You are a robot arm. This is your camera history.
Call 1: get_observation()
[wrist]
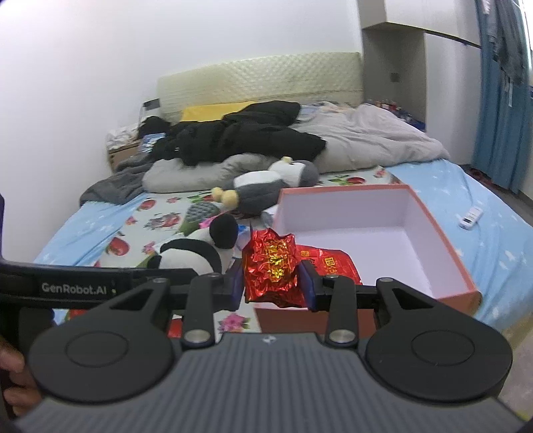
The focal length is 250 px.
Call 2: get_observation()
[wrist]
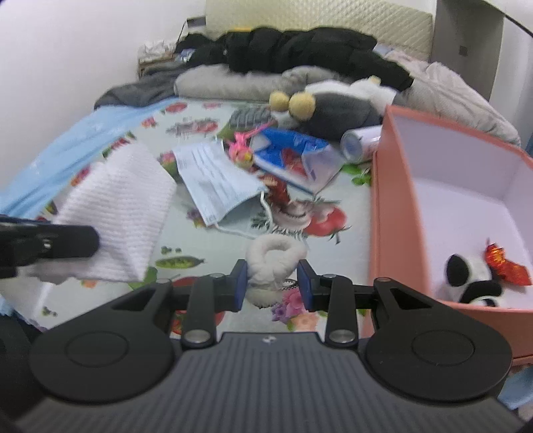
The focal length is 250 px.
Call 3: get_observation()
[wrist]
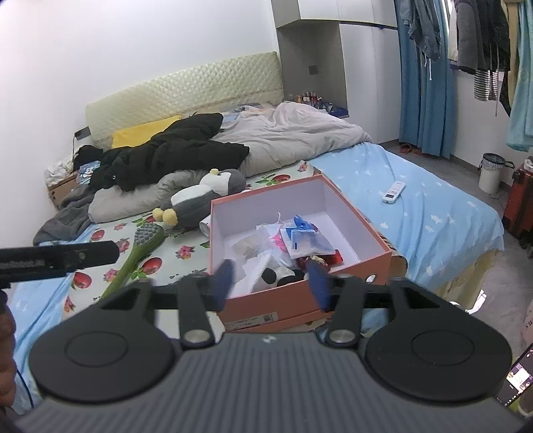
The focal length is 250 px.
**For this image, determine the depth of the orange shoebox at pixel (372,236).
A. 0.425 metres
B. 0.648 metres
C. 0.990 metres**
A

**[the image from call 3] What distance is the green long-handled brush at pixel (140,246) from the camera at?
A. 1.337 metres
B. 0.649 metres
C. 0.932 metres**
B

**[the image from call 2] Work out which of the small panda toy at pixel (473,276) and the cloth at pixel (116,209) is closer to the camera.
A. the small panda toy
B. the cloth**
B

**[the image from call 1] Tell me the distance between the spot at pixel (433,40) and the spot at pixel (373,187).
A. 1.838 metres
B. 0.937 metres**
A

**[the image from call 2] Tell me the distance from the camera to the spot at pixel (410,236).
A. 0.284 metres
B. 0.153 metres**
B

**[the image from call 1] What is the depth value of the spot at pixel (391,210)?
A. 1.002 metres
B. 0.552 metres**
B

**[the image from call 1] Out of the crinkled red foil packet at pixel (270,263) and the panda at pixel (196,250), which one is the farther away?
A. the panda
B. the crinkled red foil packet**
A

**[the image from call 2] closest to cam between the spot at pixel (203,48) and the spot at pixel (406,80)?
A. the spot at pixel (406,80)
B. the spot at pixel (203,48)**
A

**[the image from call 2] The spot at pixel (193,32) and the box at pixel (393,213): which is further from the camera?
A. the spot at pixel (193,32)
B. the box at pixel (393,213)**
A

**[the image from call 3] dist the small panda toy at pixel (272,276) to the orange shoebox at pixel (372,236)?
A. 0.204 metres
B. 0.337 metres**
A

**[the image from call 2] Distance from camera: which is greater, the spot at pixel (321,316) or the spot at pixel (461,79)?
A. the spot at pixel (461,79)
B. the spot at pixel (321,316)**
A

